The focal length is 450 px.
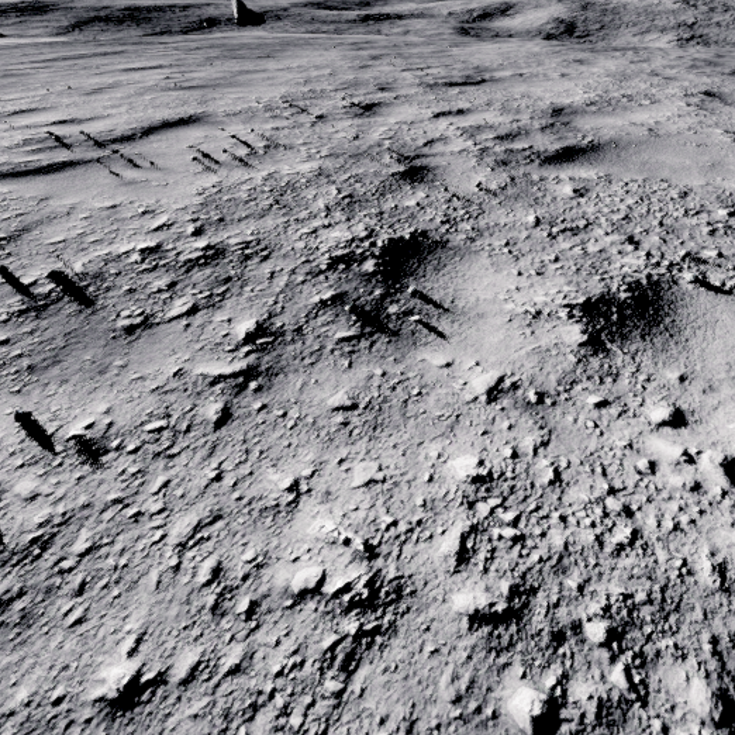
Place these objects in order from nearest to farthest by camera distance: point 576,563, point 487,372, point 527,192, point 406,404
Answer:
1. point 576,563
2. point 406,404
3. point 487,372
4. point 527,192

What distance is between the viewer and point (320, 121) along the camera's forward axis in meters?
4.76

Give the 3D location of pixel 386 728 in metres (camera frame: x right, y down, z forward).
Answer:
(0.03, 0.65, 0.81)

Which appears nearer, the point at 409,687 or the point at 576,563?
the point at 409,687

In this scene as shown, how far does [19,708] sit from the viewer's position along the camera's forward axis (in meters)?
0.86

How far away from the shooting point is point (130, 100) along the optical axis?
5931 mm

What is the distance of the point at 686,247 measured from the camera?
224cm

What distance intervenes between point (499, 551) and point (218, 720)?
66cm

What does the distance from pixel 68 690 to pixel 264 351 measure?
109cm

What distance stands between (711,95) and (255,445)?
700 cm

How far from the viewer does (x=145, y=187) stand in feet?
10.3

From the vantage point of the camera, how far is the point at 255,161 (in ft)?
11.8

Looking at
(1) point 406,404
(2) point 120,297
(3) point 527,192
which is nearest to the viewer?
(1) point 406,404

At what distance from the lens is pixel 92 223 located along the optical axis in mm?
2681

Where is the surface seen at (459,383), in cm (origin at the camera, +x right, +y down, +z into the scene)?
(31, 6, 151)

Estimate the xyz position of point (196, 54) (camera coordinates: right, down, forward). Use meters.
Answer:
(-3.93, -7.21, 10.50)

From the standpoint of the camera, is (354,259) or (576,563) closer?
(576,563)

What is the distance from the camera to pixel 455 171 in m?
3.28

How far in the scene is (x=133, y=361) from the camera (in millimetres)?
1686

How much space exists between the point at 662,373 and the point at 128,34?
9253cm

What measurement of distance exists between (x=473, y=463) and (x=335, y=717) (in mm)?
670

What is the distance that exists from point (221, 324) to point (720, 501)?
174 centimetres

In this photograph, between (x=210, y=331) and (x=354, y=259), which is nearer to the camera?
(x=210, y=331)
